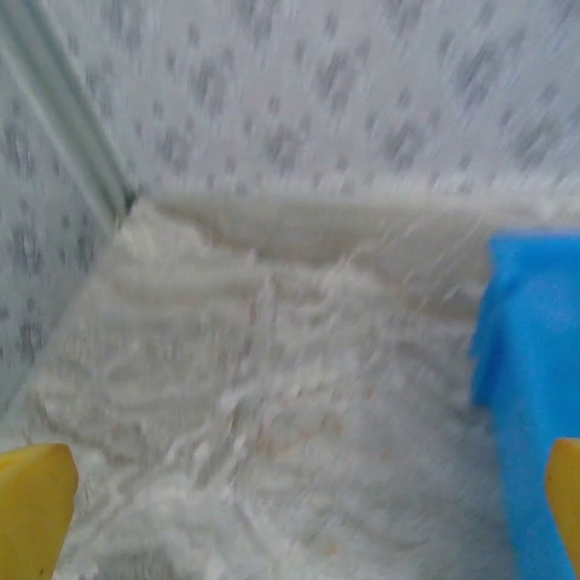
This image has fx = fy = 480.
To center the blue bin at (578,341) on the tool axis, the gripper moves 16.9 cm right and 8.2 cm down.
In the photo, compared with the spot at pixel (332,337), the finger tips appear lower.
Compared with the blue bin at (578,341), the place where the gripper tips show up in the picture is lower.
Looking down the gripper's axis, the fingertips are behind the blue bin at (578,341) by 18.3 cm.
